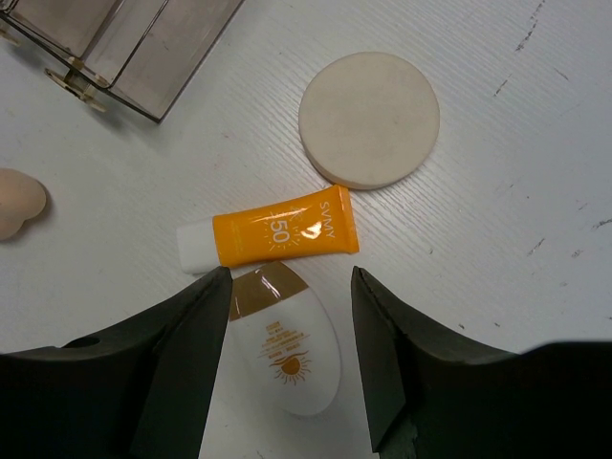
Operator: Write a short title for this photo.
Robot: Gripper above toiletries on a white table
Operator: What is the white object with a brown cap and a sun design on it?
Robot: A sunscreen bottle
Operator: I'm wondering how far the round cream puff @ (x=368, y=119) is from the point at (x=320, y=119).
Robot: ~3.0 centimeters
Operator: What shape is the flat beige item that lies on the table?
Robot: It is round, like a thick disc.
